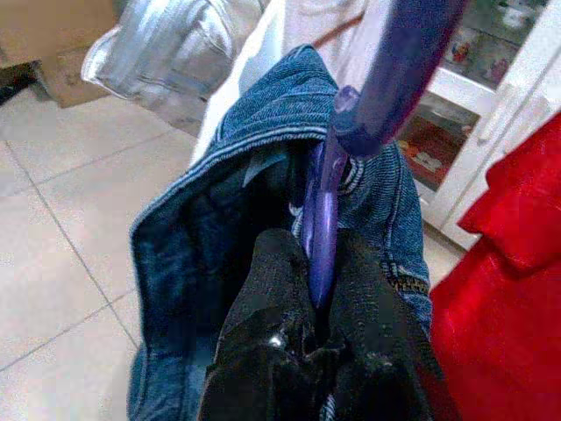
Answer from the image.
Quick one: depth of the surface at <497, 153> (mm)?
Looks like 824 mm.

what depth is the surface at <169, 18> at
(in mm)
Its depth is about 306 mm.

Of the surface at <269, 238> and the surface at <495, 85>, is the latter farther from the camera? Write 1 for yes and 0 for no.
1

